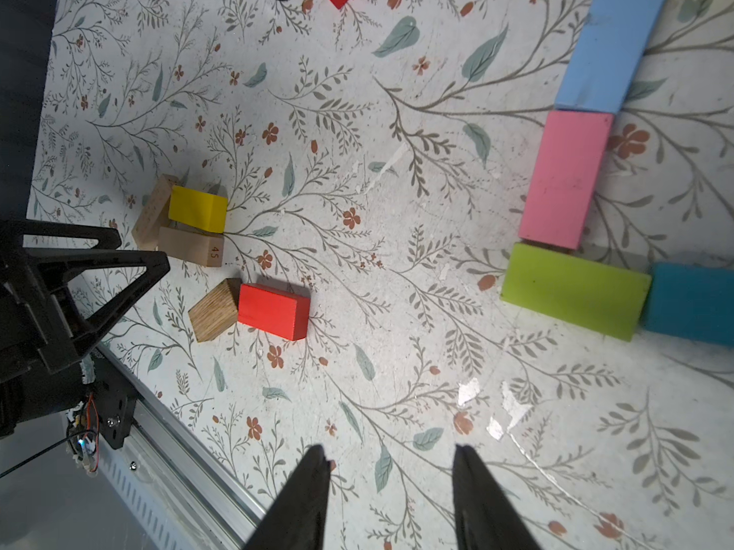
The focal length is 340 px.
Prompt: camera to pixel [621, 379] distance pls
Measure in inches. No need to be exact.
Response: 6 inches.

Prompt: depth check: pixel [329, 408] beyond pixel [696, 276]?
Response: Yes.

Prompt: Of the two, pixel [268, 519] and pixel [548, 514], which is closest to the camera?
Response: Pixel [268, 519].

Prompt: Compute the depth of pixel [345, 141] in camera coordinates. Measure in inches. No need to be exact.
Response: 10 inches.

